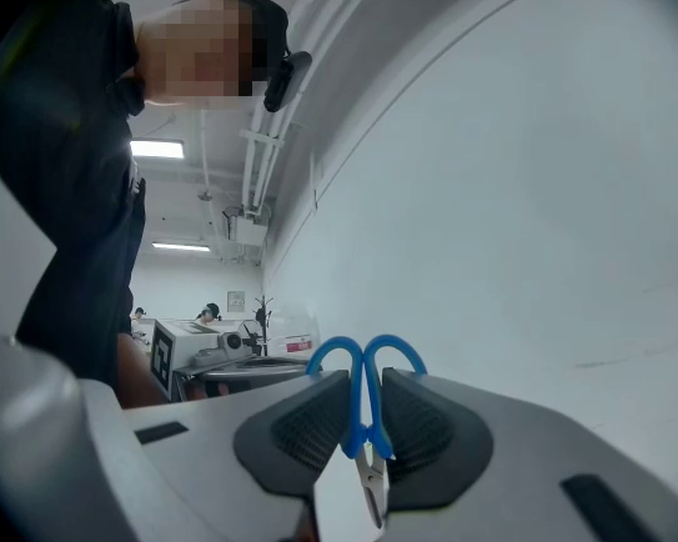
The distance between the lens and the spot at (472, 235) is 41.1 centimeters.
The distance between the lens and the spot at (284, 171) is 268.9 centimeters.
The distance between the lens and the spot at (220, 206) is 299.5 centimeters.
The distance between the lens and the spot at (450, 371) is 42.6 centimeters.
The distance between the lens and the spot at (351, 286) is 92.2 centimeters.
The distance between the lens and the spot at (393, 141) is 70.4 centimeters.
